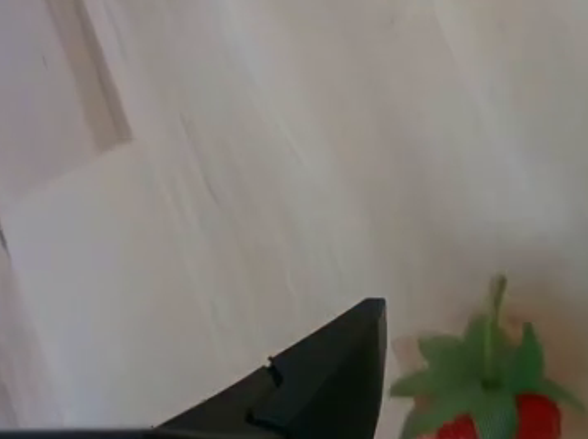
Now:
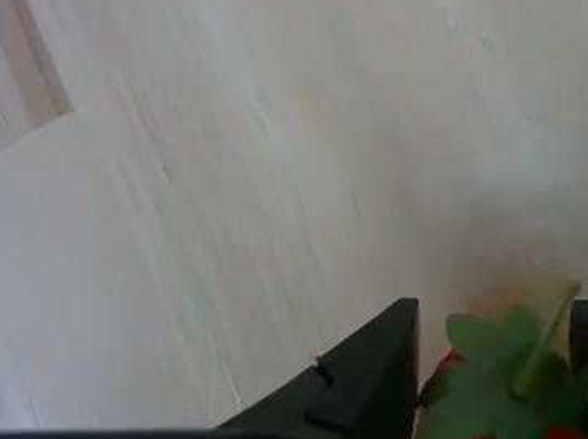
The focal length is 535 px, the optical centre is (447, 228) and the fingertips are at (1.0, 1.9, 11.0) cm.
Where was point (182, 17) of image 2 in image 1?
[231, 59]
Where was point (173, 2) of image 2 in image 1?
[225, 46]
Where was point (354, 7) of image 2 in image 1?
[380, 55]
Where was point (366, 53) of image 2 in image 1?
[387, 95]
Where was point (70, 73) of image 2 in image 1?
[132, 105]
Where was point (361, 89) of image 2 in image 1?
[382, 126]
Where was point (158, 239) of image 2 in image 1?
[201, 252]
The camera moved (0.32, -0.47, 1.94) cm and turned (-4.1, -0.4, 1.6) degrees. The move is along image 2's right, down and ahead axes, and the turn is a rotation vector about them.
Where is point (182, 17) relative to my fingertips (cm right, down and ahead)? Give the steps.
Match in image 1: (231, 59)
Lens distortion: small
Corrected for the turn = (231, 59) rotated by (4.1, 0.4, -1.6) degrees = (225, 23)
Parallax in x = 225 - 182 = 43 px
Pixels from centre = 225 - 447 = -222 px
Depth = (focal length · move right - pixels from centre · move ahead) / parallax = (535 · 0.32 - (-222) · 1.94) / 43 = (171.2 - (-430.68)) / 43 = 601.88 / 43 = 14.0 cm
Right of the camera = (x - centre x) · depth / focal length = (182 - 447) · 14.0 / 535 = -6.9 cm
Down from the camera = (y - centre y) · depth / focal length = (17 - 228) · 14.0 / 535 = -5.5 cm
Offset = (right, down, depth) - fingertips = (-6.9, -5.5, 14.0) - (1.0, 1.9, 11.0) = (-7.9, -7.4, 3.0) cm
If I closed now, would that point be between the fingertips? no
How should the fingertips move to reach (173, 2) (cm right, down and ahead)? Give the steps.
Match in image 1: (225, 46)
Lens distortion: small
Corrected for the turn = (225, 46) rotated by (4.1, 0.4, -1.6) degrees = (218, 9)
Parallax in x = 218 - 173 = 45 px
Pixels from centre = 218 - 447 = -229 px
Depth = (focal length · move right - pixels from centre · move ahead) / parallax = (535 · 0.32 - (-229) · 1.94) / 45 = (171.2 - (-444.26)) / 45 = 615.46 / 45 = 13.7 cm
Right of the camera = (x - centre x) · depth / focal length = (173 - 447) · 13.7 / 535 = -7.0 cm
Down from the camera = (y - centre y) · depth / focal length = (2 - 228) · 13.7 / 535 = -5.8 cm
Offset = (right, down, depth) - fingertips = (-7.0, -5.8, 13.7) - (1.0, 1.9, 11.0) = (-8.0, -7.7, 2.7) cm
If I closed now, would that point be between the fingertips? no
